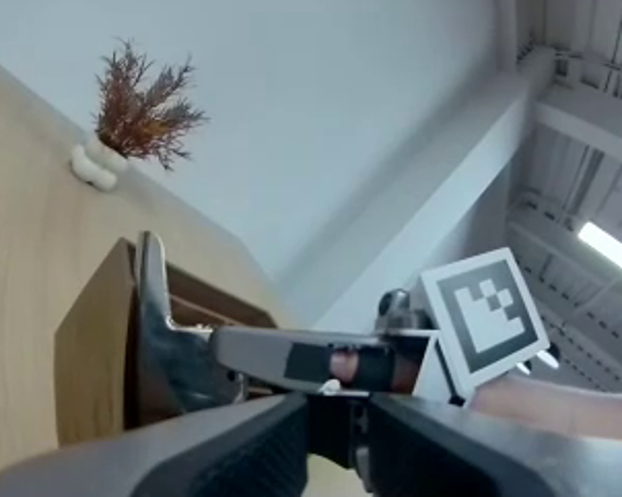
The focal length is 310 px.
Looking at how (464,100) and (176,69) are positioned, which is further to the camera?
(464,100)

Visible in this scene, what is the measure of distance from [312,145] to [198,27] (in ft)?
1.85

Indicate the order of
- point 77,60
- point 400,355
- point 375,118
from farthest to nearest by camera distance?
1. point 375,118
2. point 77,60
3. point 400,355

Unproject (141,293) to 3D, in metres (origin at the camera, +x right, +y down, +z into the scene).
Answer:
(-0.108, 0.029, 0.188)

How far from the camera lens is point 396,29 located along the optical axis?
1012 mm

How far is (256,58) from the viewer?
0.84 meters

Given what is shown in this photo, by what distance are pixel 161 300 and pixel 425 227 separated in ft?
4.91

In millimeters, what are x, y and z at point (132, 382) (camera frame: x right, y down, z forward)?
(-109, 81, 171)

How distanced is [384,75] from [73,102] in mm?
1053

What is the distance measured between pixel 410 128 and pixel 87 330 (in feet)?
4.82

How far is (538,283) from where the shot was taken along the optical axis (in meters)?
3.58

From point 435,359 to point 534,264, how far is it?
14.134 feet

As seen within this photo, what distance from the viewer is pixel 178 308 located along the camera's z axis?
9.00 inches

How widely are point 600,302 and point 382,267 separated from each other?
329.9 cm

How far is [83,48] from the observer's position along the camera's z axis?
0.59 meters

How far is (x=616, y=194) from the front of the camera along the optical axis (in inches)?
66.03

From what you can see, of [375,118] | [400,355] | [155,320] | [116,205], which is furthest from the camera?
[375,118]

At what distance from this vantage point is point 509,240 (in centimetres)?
344.6

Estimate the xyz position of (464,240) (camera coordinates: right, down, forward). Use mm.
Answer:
(1406, -73, 2644)

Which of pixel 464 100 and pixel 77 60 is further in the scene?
pixel 464 100

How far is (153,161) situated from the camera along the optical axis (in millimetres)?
863

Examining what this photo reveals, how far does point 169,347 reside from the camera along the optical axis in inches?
7.17

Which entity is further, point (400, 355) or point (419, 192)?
point (419, 192)
